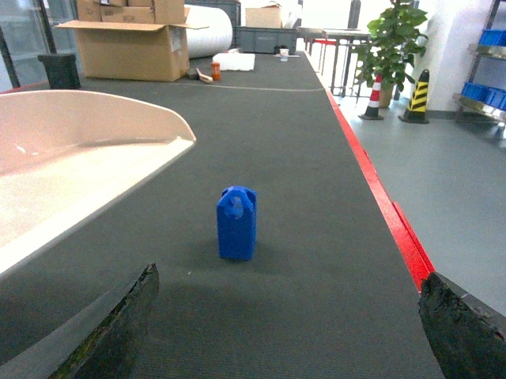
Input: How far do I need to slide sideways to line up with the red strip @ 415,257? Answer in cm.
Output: right by 20.5 centimeters
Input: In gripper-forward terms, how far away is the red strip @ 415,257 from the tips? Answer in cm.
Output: 26.5 centimeters
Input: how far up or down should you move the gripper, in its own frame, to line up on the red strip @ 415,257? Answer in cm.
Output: down by 22.5 centimeters
